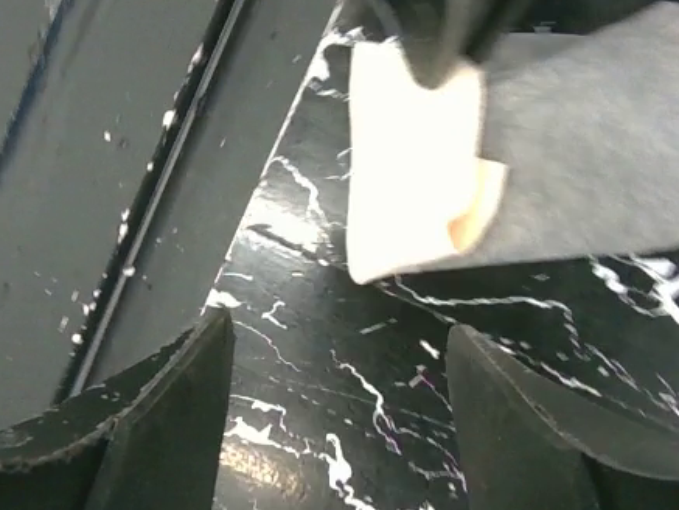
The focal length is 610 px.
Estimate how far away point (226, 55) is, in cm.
26.0
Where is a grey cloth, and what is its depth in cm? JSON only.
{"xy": [665, 129], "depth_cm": 21.6}
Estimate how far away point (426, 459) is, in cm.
24.7
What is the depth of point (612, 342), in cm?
23.8
